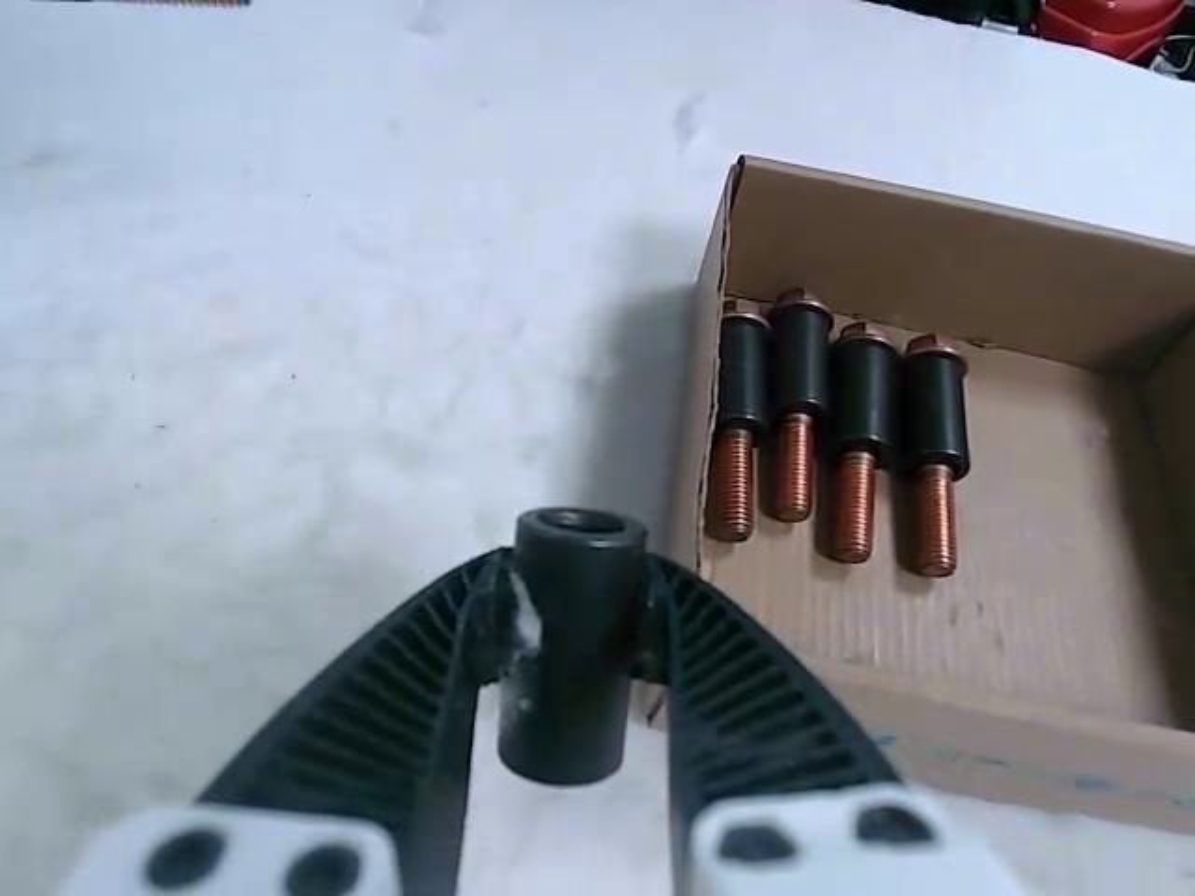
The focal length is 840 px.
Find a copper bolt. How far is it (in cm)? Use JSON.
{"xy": [852, 536], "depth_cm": 22.2}
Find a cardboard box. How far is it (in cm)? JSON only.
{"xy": [1031, 676], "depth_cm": 21.2}
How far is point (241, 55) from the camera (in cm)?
32.0
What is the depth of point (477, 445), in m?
0.233
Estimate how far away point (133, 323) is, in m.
0.243
